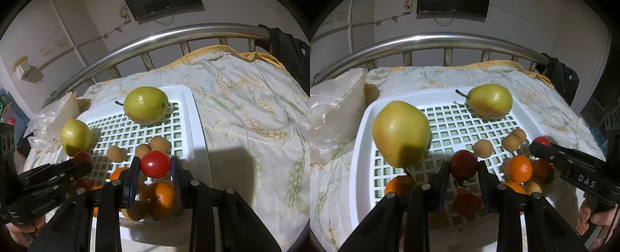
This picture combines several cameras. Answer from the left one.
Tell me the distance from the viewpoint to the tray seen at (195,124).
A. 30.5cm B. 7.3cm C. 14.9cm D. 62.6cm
C.
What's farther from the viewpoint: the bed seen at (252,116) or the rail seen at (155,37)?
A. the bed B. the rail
B.
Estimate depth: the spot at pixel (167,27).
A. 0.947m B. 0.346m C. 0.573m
A.
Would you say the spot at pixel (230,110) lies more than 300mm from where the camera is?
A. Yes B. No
B.
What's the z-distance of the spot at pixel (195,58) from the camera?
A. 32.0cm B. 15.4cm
A.
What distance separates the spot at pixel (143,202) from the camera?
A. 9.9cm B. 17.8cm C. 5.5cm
A.
